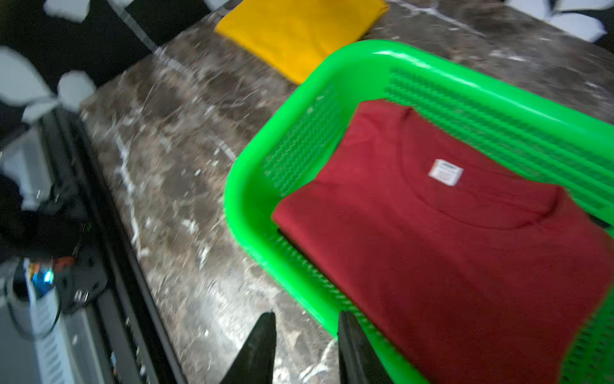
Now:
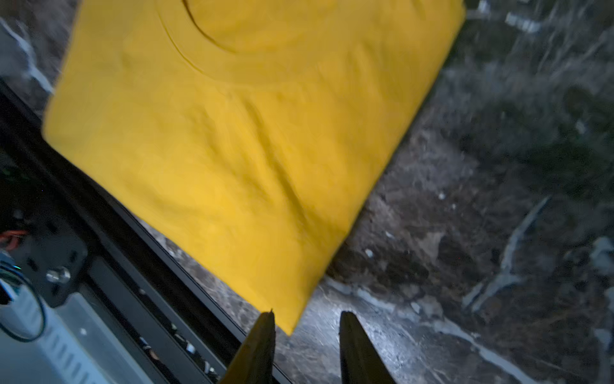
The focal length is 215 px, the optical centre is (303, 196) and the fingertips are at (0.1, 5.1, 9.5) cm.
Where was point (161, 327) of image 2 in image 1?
[129, 349]
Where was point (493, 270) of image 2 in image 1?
[317, 361]
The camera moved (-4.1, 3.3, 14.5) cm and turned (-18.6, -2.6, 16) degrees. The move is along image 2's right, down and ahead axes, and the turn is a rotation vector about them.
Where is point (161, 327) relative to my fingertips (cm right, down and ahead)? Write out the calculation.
Match in image 1: (129, 349)
Lens distortion: small, but non-square pixels can throw off triangulation
Depth by eye ≈ 16.5 cm
Right of the camera ≈ -10.9 cm
Down from the camera ≈ 9.4 cm
From the fingertips = (right, down, depth) − fingertips = (-10.9, 9.4, 16.5) − (0.1, 5.1, 9.5) = (-11.0, 4.3, 7.0) cm
If I closed now, would that point be between the fingertips? no
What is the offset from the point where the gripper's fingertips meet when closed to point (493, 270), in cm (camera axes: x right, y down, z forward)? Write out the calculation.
Match in image 1: (317, 361)
Lens distortion: small
With the camera's turn undone = (317, 361) rotated by (18.6, 2.6, -16) degrees = (353, 262)
Shift in x = 353 − 493 = -140 px
Pixels from centre = 353 − 303 = 50 px
Depth = (focal length × move right − pixels from centre × move ahead) / shift = (215 × (-4.1) − 50 × 14.5) / (-140) = (-881.5 − 725) / (-140) = -1606.5 / (-140) = 11.5 cm
Right of the camera ≈ 10.2 cm
Down from the camera ≈ 3.7 cm
From the fingertips = (right, down, depth) − fingertips = (10.2, 3.7, 11.5) − (0.1, 5.1, 9.5) = (10.1, -1.4, 2.0) cm
If I closed now, would that point be between the fingertips? no
